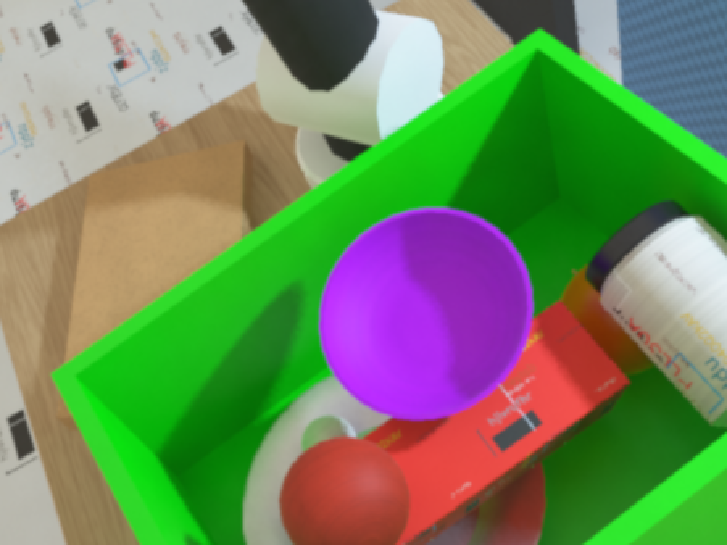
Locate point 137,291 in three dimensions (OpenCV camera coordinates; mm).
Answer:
(-192, 16, 841)

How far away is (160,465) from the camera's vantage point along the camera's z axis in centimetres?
71.6

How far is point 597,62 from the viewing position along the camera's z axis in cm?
199.1

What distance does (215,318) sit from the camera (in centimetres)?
66.6

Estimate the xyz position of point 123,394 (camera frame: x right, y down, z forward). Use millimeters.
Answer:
(-161, 82, 662)

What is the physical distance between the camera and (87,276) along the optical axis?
34.04 inches

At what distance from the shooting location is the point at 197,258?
2.771ft

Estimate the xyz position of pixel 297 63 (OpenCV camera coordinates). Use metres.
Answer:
(-0.049, -0.155, 0.740)

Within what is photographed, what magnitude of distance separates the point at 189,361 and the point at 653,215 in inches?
12.42

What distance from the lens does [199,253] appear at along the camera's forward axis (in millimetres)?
847

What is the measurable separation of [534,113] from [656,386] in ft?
0.69

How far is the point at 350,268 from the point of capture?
0.65 meters

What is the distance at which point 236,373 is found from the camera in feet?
2.35

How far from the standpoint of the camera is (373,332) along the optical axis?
25.54 inches
